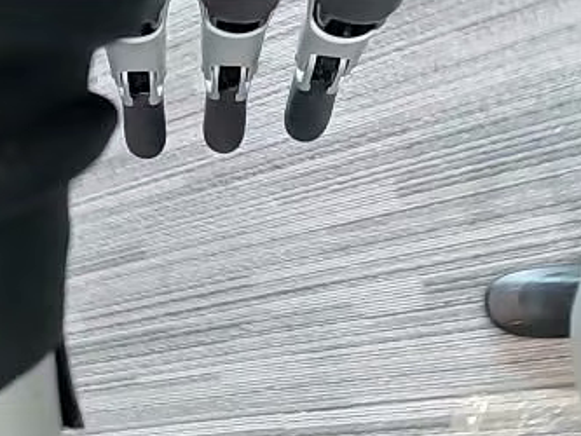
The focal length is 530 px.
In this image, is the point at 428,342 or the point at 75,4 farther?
the point at 428,342

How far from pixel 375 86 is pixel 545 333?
11.47 inches

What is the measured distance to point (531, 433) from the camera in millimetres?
572

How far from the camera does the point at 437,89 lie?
22.71 inches

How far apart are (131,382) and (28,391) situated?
673 millimetres

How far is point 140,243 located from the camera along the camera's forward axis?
67.3 centimetres

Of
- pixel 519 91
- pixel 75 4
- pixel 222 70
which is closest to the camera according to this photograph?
pixel 75 4

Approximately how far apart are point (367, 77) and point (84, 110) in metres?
0.56

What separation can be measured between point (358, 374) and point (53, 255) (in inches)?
22.81

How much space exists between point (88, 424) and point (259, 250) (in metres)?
0.35

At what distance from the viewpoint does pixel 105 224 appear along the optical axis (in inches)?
27.05

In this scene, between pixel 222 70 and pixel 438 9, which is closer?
pixel 222 70

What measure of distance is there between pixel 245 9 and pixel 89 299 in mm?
667

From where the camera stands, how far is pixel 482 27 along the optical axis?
565 millimetres

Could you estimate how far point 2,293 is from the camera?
5.7 centimetres

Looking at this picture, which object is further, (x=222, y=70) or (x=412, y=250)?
(x=412, y=250)

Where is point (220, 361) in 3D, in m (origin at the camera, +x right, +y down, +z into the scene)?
(-0.086, 0.174, 0.649)

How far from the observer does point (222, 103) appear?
0.551 ft

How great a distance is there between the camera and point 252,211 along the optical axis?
2.071ft

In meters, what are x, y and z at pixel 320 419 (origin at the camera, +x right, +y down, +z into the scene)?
(0.029, 0.223, 0.622)

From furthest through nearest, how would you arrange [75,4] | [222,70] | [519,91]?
[519,91] > [222,70] > [75,4]

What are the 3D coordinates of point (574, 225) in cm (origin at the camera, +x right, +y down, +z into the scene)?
(26.4, 0.5, 55.7)

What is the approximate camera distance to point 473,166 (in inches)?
22.55
